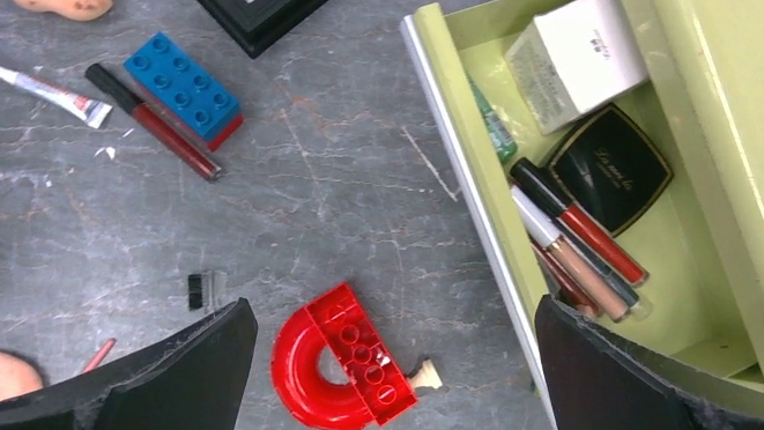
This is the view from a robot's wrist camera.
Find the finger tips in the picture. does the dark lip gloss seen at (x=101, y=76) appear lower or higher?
The dark lip gloss seen at (x=101, y=76) is higher in the picture.
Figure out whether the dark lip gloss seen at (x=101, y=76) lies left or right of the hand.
From what I can see, left.
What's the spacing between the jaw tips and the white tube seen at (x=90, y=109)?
Around 288 mm to the white tube seen at (x=90, y=109).
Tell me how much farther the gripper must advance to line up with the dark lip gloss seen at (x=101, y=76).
Looks like 210 mm.
